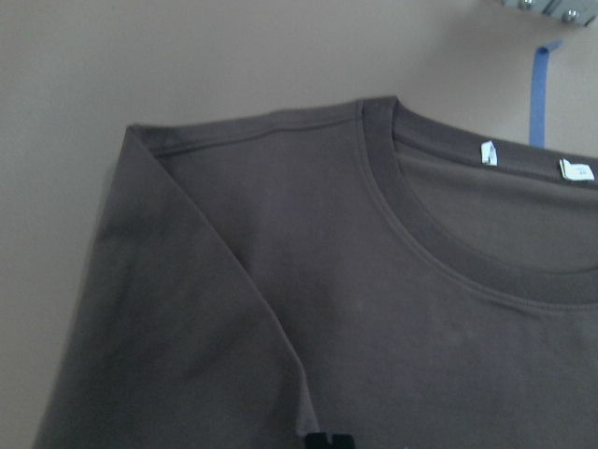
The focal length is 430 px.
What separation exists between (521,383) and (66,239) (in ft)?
0.78

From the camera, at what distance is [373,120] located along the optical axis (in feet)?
0.86

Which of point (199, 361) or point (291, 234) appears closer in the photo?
point (199, 361)

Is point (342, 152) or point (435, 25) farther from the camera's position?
point (435, 25)

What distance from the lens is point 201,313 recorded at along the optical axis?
21.2cm

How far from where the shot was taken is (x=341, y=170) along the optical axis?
0.25 meters

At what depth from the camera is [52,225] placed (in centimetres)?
21.9

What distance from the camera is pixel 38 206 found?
0.22 meters

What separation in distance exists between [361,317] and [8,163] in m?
0.20

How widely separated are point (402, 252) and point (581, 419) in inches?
4.67

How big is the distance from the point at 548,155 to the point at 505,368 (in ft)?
0.44

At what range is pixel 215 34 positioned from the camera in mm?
274

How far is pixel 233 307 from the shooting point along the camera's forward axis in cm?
21.3

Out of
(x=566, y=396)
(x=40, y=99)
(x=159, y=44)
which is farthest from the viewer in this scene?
(x=159, y=44)

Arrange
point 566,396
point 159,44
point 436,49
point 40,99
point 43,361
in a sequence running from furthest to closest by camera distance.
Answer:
point 436,49 > point 159,44 > point 40,99 > point 566,396 > point 43,361

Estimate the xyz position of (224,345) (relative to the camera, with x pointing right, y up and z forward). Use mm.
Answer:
(-36, -56, 207)

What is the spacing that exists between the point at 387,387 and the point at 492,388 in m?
0.05

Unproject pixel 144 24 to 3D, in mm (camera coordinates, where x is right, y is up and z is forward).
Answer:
(-97, 126, 270)

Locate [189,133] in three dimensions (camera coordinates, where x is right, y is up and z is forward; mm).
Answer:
(-63, 53, 247)

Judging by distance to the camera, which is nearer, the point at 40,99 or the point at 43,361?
the point at 43,361

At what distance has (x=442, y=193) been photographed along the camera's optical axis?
0.825 ft

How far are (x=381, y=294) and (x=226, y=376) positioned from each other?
0.09 m

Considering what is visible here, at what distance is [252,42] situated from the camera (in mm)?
275
